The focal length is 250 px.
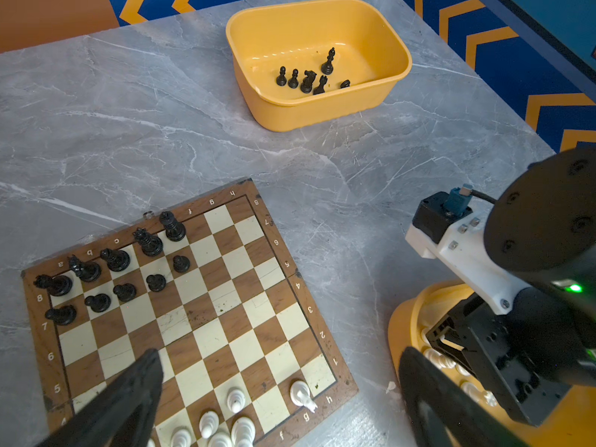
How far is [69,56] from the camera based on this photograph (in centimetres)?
33.1

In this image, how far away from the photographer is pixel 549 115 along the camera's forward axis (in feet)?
1.61

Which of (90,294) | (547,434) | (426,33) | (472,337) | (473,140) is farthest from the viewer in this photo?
(426,33)

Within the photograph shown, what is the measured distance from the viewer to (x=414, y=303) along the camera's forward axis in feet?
0.78

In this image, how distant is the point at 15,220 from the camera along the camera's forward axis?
0.815 feet

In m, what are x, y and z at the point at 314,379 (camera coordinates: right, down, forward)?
(0.015, 0.138, 0.244)

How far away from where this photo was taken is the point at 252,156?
333 millimetres

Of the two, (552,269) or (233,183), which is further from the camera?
(233,183)

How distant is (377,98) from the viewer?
374 millimetres

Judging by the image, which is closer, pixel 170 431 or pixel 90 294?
pixel 170 431

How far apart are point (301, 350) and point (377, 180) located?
0.759ft

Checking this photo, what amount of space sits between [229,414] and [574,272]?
0.24 metres

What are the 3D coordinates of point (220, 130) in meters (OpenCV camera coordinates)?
(-0.107, -0.120, 0.337)

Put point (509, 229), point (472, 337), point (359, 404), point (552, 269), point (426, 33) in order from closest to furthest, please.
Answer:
point (552, 269), point (509, 229), point (472, 337), point (359, 404), point (426, 33)

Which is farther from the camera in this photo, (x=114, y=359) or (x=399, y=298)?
(x=399, y=298)

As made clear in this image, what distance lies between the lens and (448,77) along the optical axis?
0.47m

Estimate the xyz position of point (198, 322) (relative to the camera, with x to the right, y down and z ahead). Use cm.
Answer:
(-9.6, 8.9, 23.8)

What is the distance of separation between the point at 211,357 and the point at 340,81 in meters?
0.40

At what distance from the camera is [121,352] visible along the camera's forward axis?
0.22 m

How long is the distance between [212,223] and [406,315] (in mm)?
214

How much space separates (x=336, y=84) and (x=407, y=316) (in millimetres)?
335

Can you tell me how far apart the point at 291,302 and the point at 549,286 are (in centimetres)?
19.5

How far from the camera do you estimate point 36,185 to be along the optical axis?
0.26m
